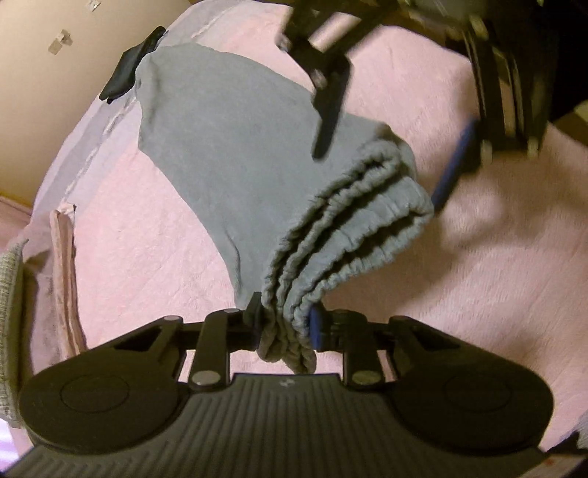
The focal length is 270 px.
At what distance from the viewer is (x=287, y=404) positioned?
56mm

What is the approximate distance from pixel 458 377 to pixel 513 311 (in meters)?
0.218

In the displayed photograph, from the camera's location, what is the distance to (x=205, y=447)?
1.57 inches

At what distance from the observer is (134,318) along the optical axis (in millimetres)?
329

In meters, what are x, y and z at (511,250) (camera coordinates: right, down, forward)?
(0.215, 0.009, 0.205)

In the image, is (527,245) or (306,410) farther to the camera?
(527,245)

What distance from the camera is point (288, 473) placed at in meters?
0.036

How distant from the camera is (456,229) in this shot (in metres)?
0.234

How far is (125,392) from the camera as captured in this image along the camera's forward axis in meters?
0.050

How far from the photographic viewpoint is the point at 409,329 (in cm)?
8.8

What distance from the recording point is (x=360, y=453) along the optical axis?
0.040 meters

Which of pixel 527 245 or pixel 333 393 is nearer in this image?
pixel 333 393

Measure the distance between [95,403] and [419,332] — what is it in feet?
0.333

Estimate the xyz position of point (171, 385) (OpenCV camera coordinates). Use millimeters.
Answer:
(-31, 36, 57)

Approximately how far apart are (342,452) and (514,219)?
279 millimetres

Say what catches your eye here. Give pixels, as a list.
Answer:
- grey-green sweatpants (228, 147)

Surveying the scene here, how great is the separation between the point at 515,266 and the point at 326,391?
25.2 centimetres
